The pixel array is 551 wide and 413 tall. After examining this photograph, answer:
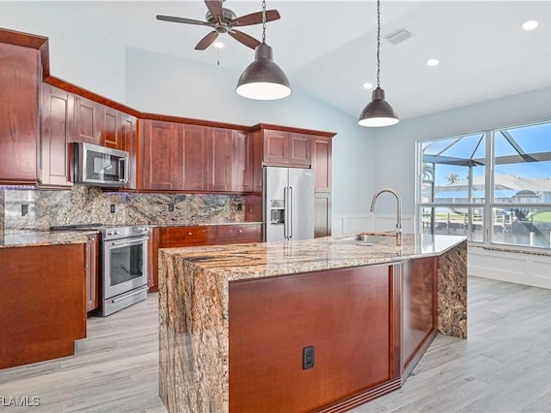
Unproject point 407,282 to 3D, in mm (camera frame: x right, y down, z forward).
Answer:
(959, 551, 2496)

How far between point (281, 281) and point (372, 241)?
4.62 ft

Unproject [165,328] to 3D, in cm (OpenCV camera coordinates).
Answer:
(-63, 70, 200)

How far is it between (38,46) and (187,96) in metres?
2.66

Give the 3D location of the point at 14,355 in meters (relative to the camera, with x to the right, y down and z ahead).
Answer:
(-1.88, 1.07, 2.55)

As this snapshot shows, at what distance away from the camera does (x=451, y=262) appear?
125 inches

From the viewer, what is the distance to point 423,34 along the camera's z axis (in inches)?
170

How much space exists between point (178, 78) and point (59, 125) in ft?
7.14

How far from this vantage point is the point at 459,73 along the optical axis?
4.89 meters

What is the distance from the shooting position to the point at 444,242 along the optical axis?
2784mm

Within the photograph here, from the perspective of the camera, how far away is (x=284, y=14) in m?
4.14

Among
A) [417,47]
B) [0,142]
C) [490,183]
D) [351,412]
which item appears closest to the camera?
[351,412]

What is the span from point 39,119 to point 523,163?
616cm

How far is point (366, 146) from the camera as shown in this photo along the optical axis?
728 centimetres

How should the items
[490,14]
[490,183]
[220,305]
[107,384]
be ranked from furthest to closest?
1. [490,183]
2. [490,14]
3. [107,384]
4. [220,305]

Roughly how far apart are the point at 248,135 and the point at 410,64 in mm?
2624

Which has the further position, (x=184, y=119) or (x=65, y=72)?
(x=184, y=119)

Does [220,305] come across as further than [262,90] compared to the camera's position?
No

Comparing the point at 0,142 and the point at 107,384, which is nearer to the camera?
the point at 107,384

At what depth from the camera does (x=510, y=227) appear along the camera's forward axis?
530 centimetres

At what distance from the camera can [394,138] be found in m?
7.01

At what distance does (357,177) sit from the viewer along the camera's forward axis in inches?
282

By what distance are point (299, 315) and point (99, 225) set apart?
3.52m
